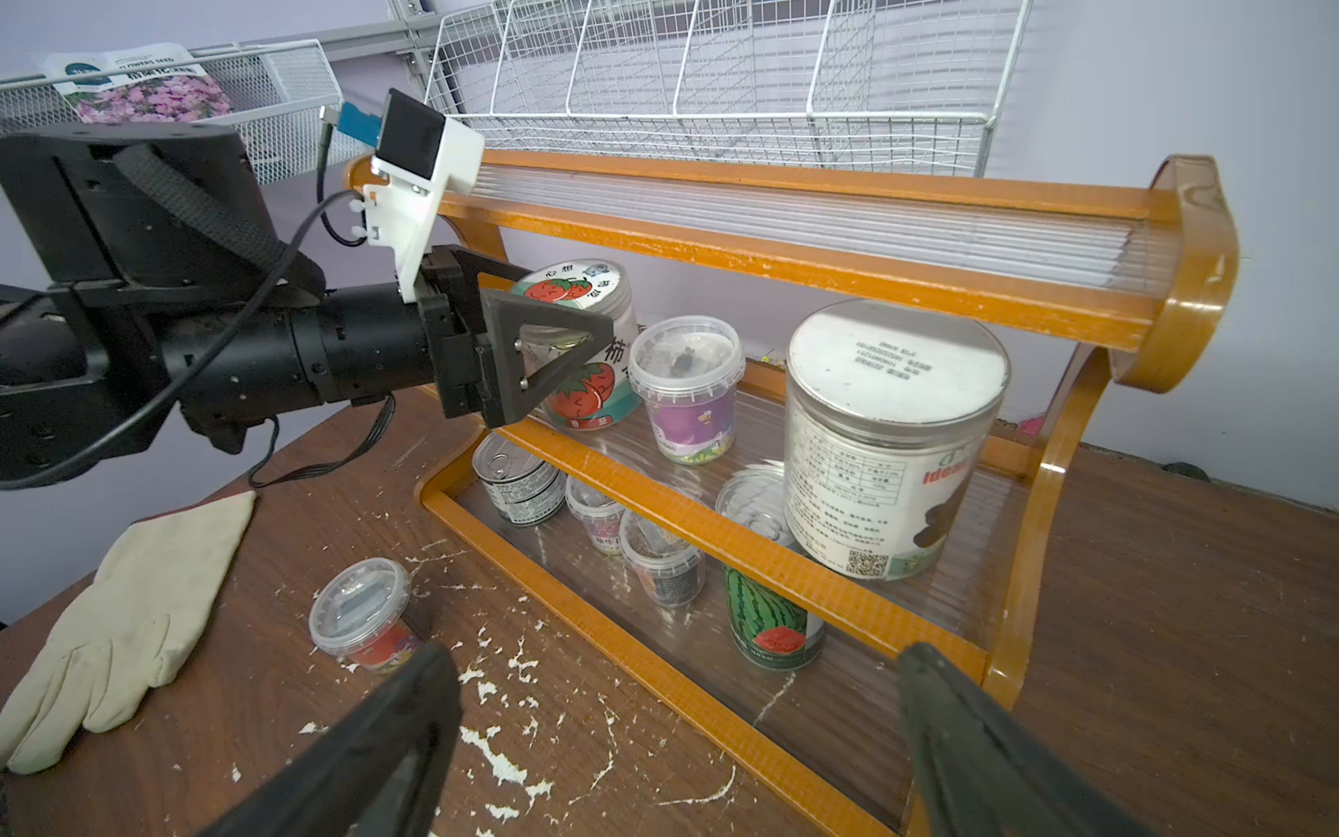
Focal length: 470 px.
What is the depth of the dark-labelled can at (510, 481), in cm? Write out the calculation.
True span ~ 9.0 cm
Opposite edges: (472, 461), (558, 508)
Span in the image = sqrt((558 - 472)**2 + (508 - 461)**2) = 98 px
Distance from the camera = focal length * true span / span in the image = 470 * 9.0 / 98 = 43.2 cm
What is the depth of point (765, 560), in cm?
23.9
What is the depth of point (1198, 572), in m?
0.359
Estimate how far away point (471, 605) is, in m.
0.421
